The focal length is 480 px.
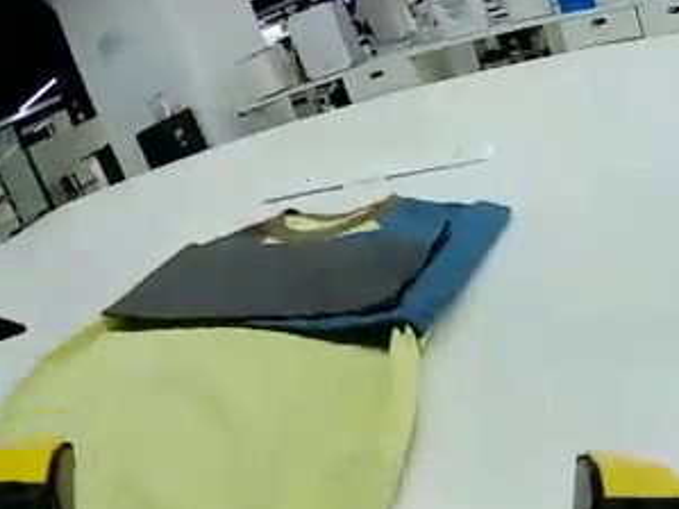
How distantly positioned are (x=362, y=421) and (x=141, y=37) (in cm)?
304.9

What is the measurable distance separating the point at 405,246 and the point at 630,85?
0.446 m

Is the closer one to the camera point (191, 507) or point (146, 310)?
point (191, 507)

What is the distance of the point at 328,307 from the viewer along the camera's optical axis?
296mm

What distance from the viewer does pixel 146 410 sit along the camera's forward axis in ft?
0.870

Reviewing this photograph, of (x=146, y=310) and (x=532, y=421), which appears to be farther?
(x=146, y=310)

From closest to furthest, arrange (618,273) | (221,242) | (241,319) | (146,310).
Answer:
1. (618,273)
2. (241,319)
3. (146,310)
4. (221,242)

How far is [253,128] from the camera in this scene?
299.2 cm

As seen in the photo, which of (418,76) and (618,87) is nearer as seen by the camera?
(618,87)

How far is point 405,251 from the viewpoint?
1.073ft

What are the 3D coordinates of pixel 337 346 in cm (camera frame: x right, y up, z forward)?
(-0.1, -5.1, 26.4)

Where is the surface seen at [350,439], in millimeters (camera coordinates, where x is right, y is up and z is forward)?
(5, -80, 197)

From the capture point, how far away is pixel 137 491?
201 mm

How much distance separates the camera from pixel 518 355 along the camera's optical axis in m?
0.209

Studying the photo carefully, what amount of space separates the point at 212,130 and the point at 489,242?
2743mm

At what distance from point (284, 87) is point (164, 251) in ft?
7.361

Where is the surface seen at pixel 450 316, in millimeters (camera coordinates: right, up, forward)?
(61, -35, 257)

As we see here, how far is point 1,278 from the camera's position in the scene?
0.887 metres

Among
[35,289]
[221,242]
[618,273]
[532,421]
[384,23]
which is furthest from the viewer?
[384,23]

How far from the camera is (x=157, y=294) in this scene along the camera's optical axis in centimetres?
41.8

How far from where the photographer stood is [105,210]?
1083mm

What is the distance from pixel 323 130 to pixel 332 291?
67.8cm

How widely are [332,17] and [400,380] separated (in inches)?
96.38
